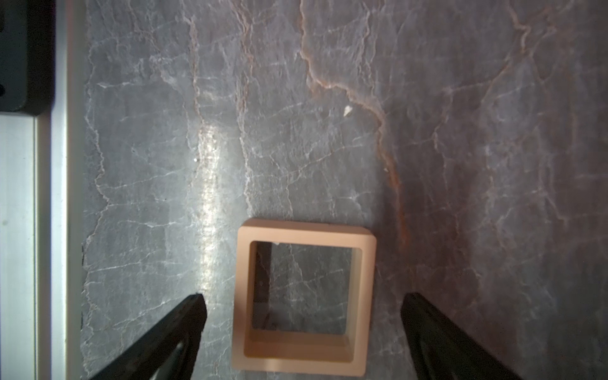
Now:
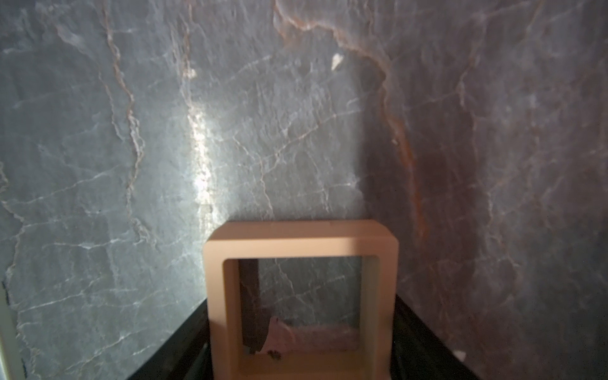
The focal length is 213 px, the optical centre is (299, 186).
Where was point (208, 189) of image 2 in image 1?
[247, 191]
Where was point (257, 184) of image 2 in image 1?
[283, 191]
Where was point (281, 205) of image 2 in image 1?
[299, 209]
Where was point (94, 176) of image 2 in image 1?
[166, 173]
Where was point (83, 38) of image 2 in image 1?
[177, 80]
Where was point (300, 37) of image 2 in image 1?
[323, 93]
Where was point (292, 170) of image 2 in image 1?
[310, 183]
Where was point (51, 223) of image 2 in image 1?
[128, 204]
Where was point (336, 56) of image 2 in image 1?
[347, 107]
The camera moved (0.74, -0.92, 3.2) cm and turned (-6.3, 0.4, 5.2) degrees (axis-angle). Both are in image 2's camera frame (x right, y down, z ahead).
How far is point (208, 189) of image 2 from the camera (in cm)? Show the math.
Same point in image 1: (247, 191)
Lens distortion: small
With the camera's turn undone = (247, 191) rotated by (6.3, -0.4, -5.2) degrees = (245, 172)
Shift in x = 245 − 208 = 37 px
Pixels from centre = 245 − 299 = -54 px
Depth = (focal length × move right − pixels from centre × move ahead) ÷ shift = (213 × 0.74 − (-54) × 3.2) ÷ 37 = (157.62 − (-172.8)) ÷ 37 = 330.42 ÷ 37 = 8.9 cm
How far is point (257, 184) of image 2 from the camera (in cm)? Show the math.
Same point in image 1: (283, 191)
Lens distortion: small
With the camera's turn undone = (283, 191) rotated by (6.3, -0.4, -5.2) degrees = (281, 169)
Shift in x = 281 − 257 = 24 px
Pixels from centre = 281 − 299 = -18 px
Depth = (focal length × move right − pixels from centre × move ahead) ÷ shift = (213 × 0.74 − (-18) × 3.2) ÷ 24 = (157.62 − (-57.6)) ÷ 24 = 215.22 ÷ 24 = 9.0 cm
